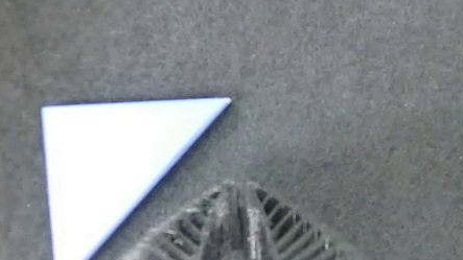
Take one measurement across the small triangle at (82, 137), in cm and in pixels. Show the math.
Physical size ≈ 3.5 cm
Opposite edges: (48, 107), (145, 194)
Size in the image = √((145 − 48)² + (194 − 107)²) = 130 px
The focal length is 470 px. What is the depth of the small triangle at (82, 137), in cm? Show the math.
Distance from the camera = focal length × physical size / size in the image = 470 × 3.5 / 130 = 12.7 cm
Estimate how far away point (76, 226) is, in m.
0.127
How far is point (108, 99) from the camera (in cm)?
13.3
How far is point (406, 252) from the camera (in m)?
0.149
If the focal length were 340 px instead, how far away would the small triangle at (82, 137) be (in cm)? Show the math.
Distance from the camera = focal length × physical size / size in the image = 340 × 3.5 / 130 = 9.2 cm
